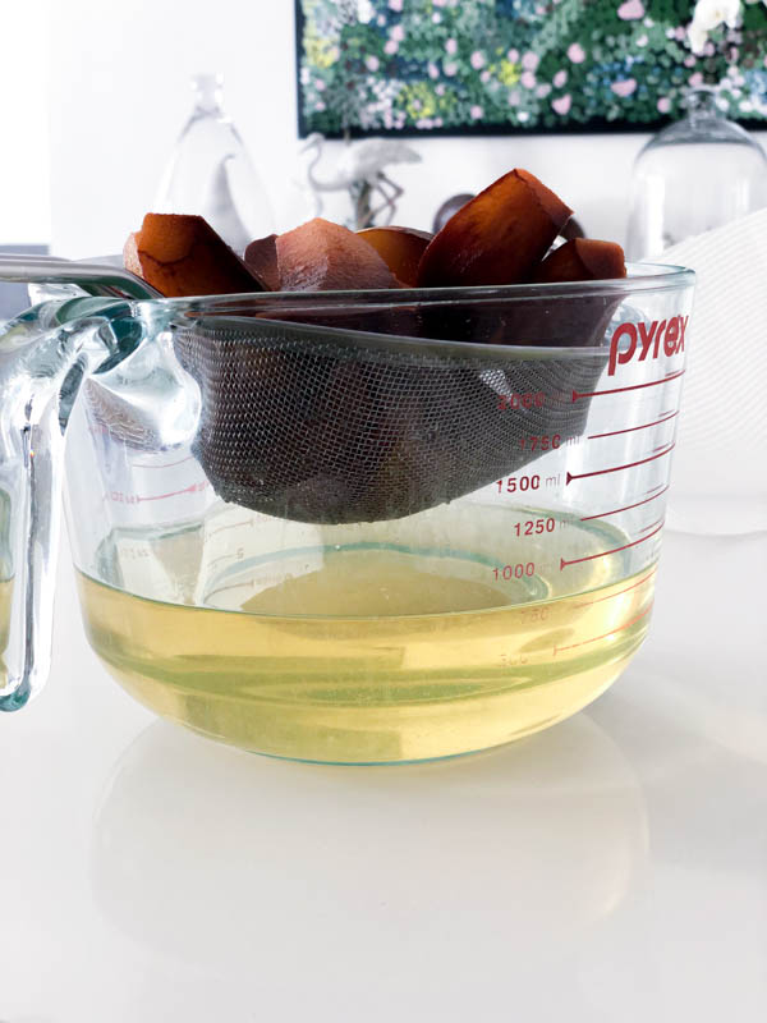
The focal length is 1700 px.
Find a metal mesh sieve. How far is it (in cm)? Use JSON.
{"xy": [375, 411], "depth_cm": 58.6}
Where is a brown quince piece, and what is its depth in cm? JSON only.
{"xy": [495, 234], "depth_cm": 62.3}
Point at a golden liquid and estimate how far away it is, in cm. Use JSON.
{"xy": [371, 656], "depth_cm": 58.7}
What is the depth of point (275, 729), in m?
0.604
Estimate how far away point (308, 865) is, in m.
0.577
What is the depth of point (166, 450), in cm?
61.4
